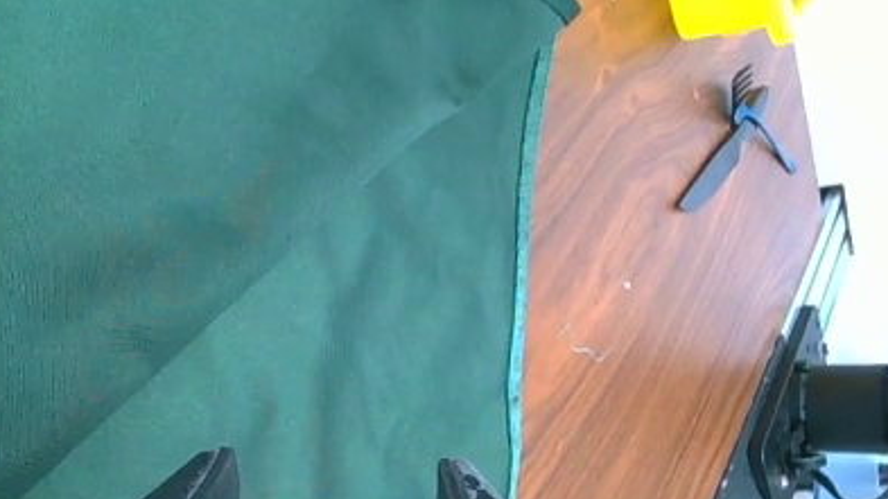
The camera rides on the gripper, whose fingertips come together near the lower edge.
is the cloth near [166, 177] left of the jaws

Yes

What is the forward (approach-axis) distance from the jaw tips to the cloth near [166, 177]? Reply in plain English.

The remaining forward travel before the fingers are even with the cloth near [166, 177] is 8.5 cm.

